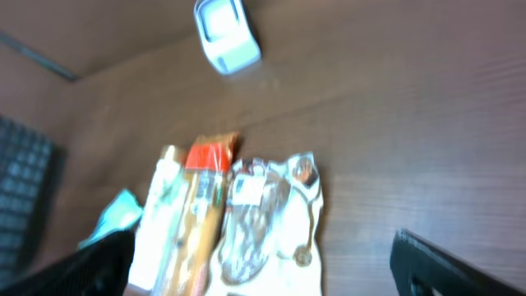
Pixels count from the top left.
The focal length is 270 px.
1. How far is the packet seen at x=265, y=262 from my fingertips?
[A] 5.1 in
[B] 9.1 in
[B]
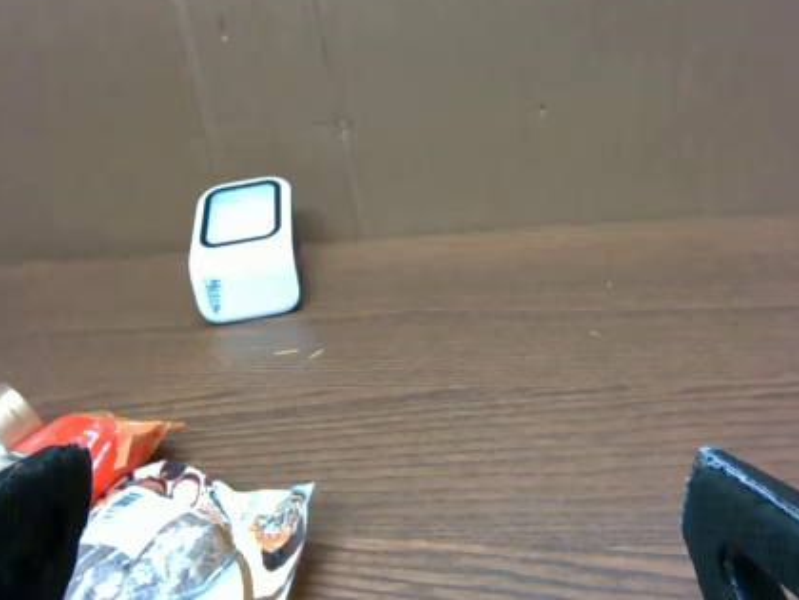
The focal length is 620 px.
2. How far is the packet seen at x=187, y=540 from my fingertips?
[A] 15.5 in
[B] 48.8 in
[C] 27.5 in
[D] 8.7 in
[D]
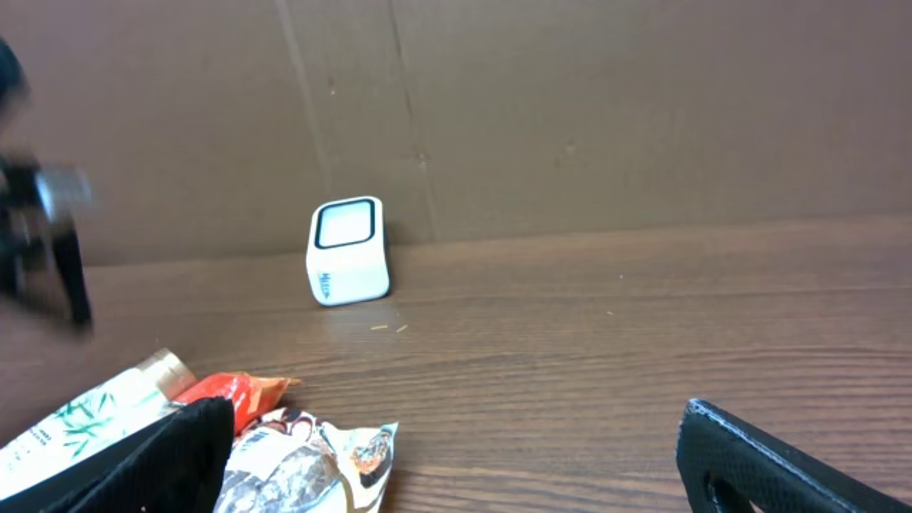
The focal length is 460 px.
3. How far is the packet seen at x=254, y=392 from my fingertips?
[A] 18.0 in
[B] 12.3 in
[B]
